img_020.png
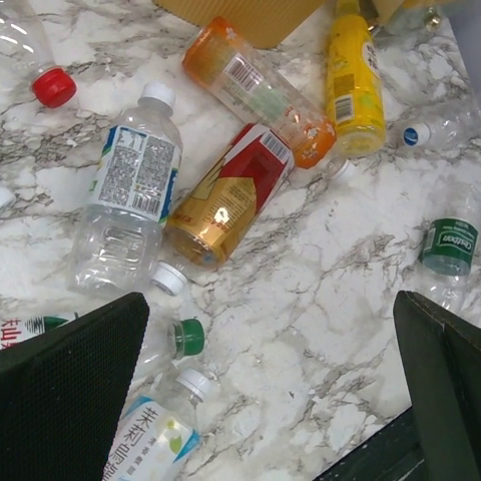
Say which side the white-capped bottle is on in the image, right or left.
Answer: Left
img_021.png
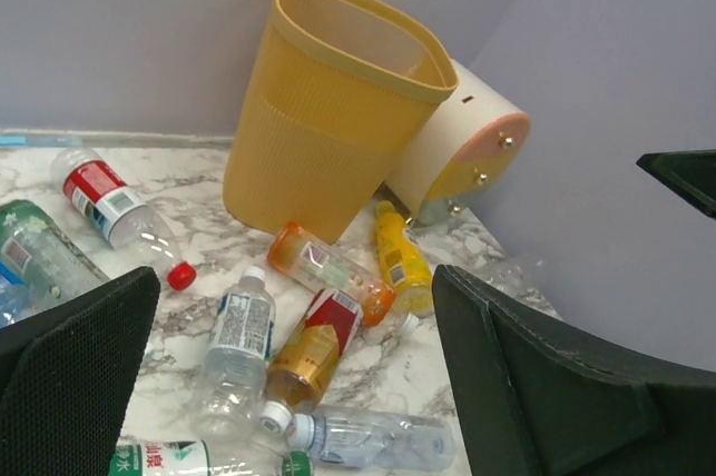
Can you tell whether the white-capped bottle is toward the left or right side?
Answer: Left
